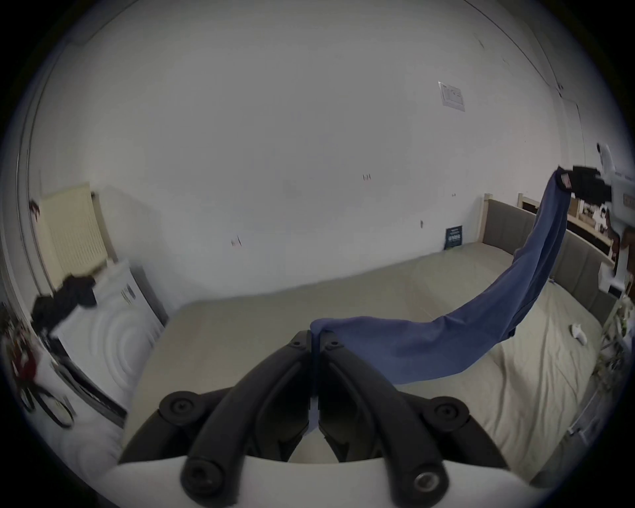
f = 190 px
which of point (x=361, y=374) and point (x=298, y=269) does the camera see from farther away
Point (x=298, y=269).
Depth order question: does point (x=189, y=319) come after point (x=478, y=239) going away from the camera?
No.
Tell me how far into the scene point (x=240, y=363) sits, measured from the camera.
504 mm.
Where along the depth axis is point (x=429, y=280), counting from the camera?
768 mm.
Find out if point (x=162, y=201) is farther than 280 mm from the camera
Yes.
